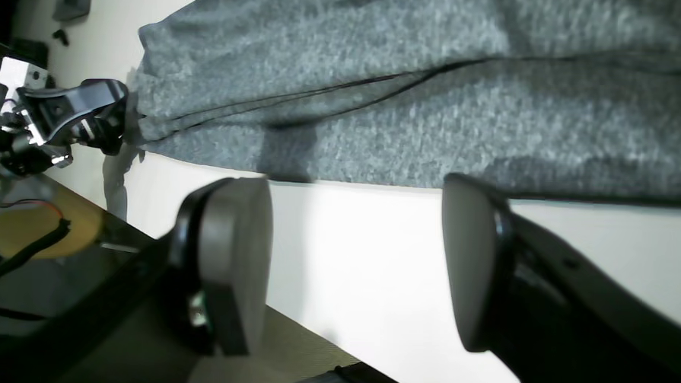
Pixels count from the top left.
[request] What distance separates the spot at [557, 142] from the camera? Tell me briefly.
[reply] 6.9 inches from the camera.
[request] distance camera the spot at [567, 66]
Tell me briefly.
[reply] 6.8 inches, roughly.
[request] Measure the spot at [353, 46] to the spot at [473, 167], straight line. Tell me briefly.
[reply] approx 4.0 inches
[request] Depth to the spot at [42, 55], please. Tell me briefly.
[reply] Around 28.5 inches.
